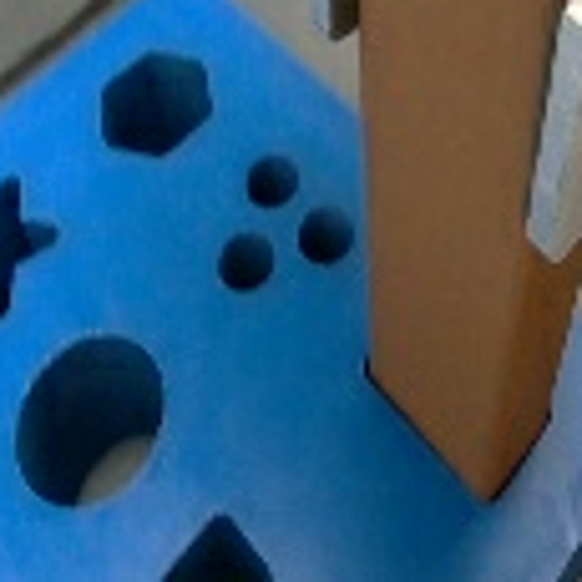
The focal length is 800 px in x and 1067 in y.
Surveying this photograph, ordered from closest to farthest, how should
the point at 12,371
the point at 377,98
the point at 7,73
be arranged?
1. the point at 377,98
2. the point at 12,371
3. the point at 7,73

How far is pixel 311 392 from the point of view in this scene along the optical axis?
23.8 cm

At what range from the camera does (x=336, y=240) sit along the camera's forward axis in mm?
278

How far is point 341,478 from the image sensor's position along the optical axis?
0.225 metres

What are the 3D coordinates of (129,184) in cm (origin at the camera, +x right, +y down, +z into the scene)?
(-5.5, -2.8, 28.2)

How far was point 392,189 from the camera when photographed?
0.174 meters

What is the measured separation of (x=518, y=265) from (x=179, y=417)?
12.2 cm

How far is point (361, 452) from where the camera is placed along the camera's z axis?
0.227 meters

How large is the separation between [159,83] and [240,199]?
71 mm

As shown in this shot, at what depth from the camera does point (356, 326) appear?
0.809 ft

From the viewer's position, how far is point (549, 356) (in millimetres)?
190

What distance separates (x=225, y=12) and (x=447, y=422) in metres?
0.168

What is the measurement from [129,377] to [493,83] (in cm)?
17.3

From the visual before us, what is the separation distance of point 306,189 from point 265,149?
0.021 meters

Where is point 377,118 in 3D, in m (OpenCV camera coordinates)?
(0.018, -0.027, 0.165)

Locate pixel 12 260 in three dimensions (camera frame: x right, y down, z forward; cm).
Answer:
(-10.1, -0.9, 30.7)

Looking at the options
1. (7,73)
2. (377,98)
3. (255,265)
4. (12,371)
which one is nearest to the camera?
(377,98)

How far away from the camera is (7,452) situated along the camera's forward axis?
0.242 metres

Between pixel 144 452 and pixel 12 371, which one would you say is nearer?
pixel 12 371

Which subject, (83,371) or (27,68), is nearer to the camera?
(83,371)

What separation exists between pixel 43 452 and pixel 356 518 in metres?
0.105

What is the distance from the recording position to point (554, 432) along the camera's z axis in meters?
0.222

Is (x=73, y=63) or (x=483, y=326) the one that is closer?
(x=483, y=326)
